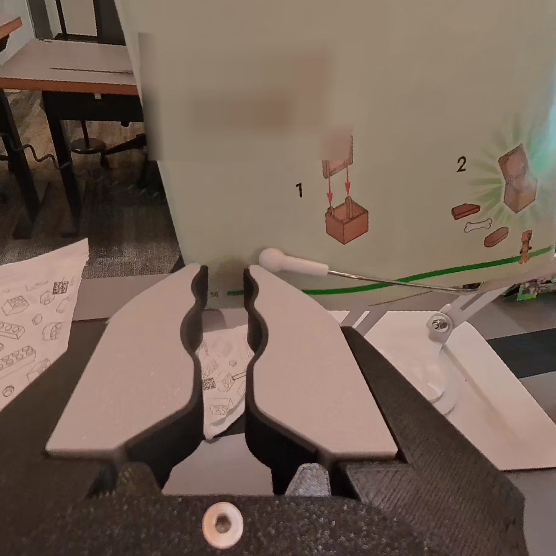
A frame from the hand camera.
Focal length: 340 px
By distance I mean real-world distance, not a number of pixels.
Operator: What's the spatial distance between pixel (536, 105) and pixel (465, 189)?
Robot: Around 40 millimeters, point to point.
Operator: What's the camera depth reading for pixel (96, 232)?
Robot: 1525 millimeters, roughly.
Operator: What distance is pixel (465, 189) from the camera at?
Robot: Roughly 148 millimeters from the viewpoint.
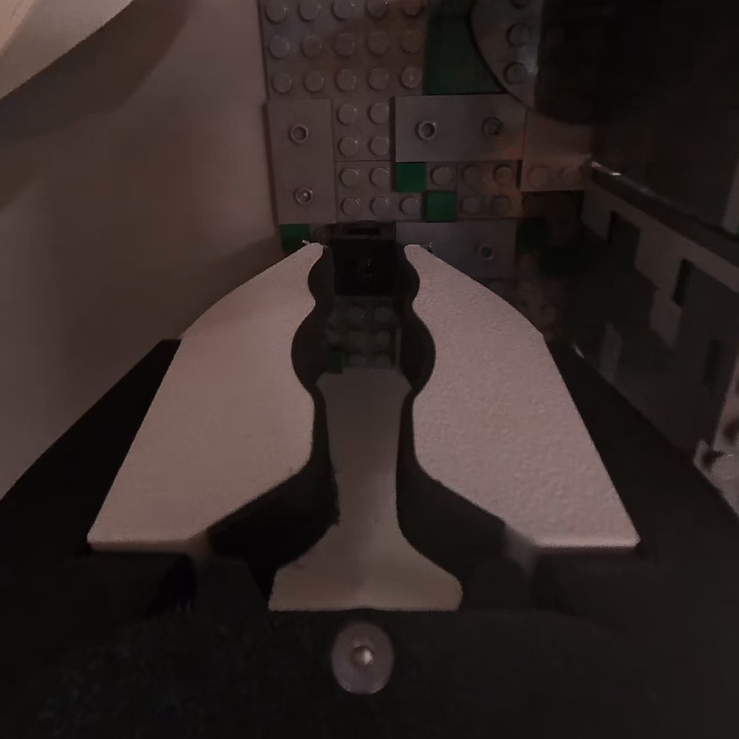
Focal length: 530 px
Operator: What's the spatial distance between pixel (539, 499) and pixel (63, 21)?
Robot: Around 88 millimeters, point to point.
Operator: What's the camera depth reading for pixel (539, 499)?
Robot: 72 millimeters, roughly.
Operator: What distance is pixel (63, 21) from the camera at?
Robot: Roughly 62 millimeters from the viewpoint.
